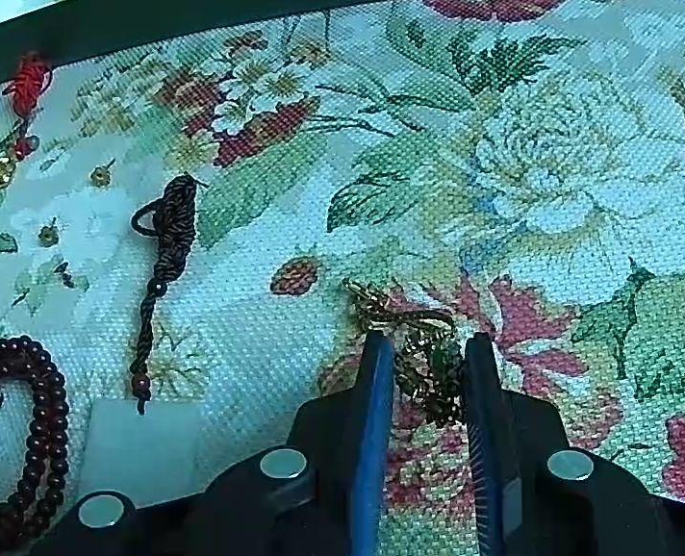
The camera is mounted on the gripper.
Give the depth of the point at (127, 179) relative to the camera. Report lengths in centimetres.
21.5
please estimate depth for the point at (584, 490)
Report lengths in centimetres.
7.3
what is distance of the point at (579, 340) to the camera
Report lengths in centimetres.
14.3
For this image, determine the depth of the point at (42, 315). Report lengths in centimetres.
19.0
